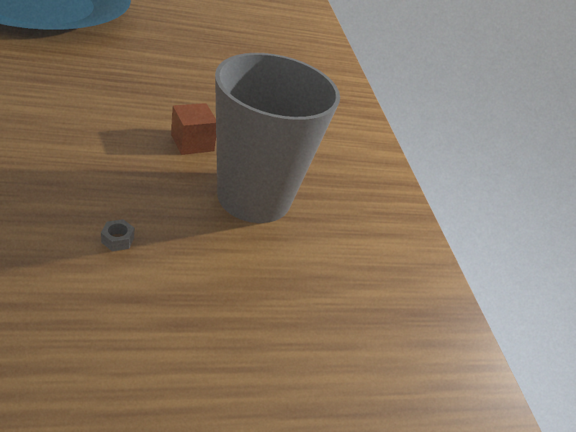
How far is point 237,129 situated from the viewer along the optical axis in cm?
33.4

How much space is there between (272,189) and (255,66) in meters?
0.093

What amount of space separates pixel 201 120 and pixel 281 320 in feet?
0.617

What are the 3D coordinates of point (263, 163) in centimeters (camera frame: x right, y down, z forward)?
(-1.7, -3.6, 34.7)

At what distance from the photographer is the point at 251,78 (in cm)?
38.3

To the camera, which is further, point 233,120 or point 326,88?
point 326,88

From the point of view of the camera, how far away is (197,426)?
27.3 centimetres

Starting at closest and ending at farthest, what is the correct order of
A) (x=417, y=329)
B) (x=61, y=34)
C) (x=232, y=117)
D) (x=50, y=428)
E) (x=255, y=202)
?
(x=50, y=428), (x=232, y=117), (x=417, y=329), (x=255, y=202), (x=61, y=34)

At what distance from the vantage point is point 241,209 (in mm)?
387

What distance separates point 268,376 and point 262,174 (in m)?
0.134

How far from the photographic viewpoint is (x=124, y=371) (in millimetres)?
287

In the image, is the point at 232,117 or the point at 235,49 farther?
the point at 235,49

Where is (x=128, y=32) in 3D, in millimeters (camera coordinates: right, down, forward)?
(-180, -207, 578)

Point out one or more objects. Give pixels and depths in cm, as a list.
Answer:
- nut [117, 229]: 35.6 cm
- cup [265, 140]: 33.2 cm
- block [194, 128]: 42.4 cm

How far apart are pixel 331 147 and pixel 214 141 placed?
117 mm

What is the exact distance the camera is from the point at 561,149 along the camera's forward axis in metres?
2.539

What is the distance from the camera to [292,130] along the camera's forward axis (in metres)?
0.326

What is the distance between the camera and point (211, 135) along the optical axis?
437 millimetres
